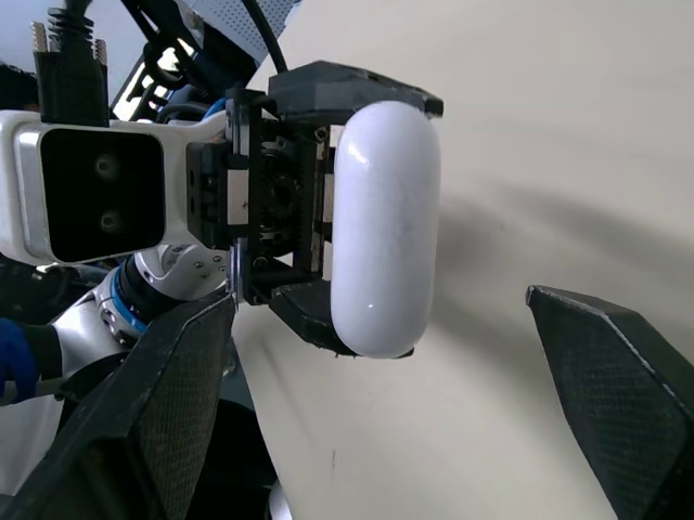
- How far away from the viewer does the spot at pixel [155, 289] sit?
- Around 28.6 centimeters
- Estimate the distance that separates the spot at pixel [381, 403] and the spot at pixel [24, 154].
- Around 19.3 centimeters
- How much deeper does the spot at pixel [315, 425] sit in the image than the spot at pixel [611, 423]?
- Around 19.0 centimeters
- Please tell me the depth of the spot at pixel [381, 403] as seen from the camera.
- Around 23.3 centimeters
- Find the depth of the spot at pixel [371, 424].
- Around 23.2 centimeters
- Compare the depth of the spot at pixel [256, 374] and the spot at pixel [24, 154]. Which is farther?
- The spot at pixel [256, 374]
